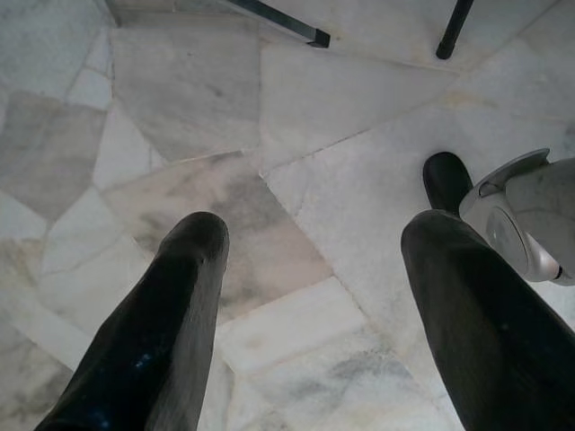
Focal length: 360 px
Q: So is the point at (352, 409) further from the camera than 40 cm, would you say? Reply YES or NO.
A: YES
Q: So is the point at (66, 254) further from the camera than 60 cm, would you say? Reply YES or NO.
A: YES
Q: So is the point at (206, 74) further from the camera than 40 cm, would you say? Reply YES or NO.
A: YES
Q: So is the point at (503, 75) further from the camera than 70 cm, would you say? Reply YES or NO.
A: NO
Q: So is the point at (4, 303) further from the camera than 30 cm, would you say? Reply YES or NO.
A: YES
Q: So is the point at (411, 14) further from the camera than 30 cm, would you say? Reply YES or NO.
A: YES
Q: In the actual world, the point at (544, 102) is how far from the point at (411, 14)? Tell me briefly.
A: About 23.8 cm apart.
Q: How far does the point at (544, 102) lie from the point of view of this shot? Tell me briefly.
A: Roughly 52.7 cm.
